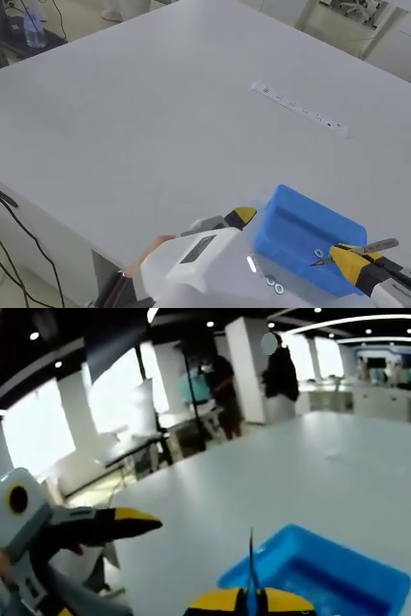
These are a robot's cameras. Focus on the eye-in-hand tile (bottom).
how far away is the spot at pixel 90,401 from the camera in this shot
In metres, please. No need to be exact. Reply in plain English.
The camera is 3.5 m from the spot at pixel 90,401.
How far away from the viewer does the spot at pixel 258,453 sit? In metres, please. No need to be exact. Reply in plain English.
0.7 m from the camera.
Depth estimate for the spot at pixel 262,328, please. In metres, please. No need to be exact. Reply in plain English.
About 3.3 m from the camera.
